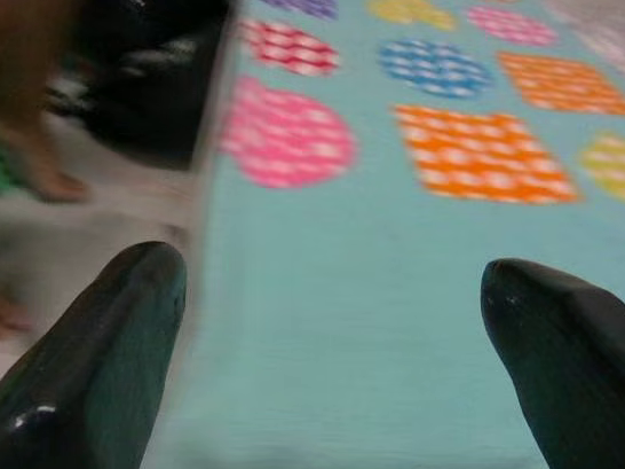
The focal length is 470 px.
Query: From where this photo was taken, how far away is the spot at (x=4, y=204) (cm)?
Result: From the viewpoint of this photo, the spot at (x=4, y=204) is 85.5 cm away.
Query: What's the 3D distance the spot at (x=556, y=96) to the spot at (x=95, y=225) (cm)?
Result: The segment joining the spot at (x=556, y=96) and the spot at (x=95, y=225) has a length of 75.7 cm.
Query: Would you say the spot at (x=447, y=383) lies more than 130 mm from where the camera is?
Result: Yes.
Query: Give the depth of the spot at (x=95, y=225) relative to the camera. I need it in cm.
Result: The estimated depth of the spot at (x=95, y=225) from the camera is 84.5 cm.
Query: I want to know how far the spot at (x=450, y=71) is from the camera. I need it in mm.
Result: The z-distance from the camera to the spot at (x=450, y=71) is 530 mm.
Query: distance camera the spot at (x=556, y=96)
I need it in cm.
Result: The distance from the camera to the spot at (x=556, y=96) is 52.8 cm.
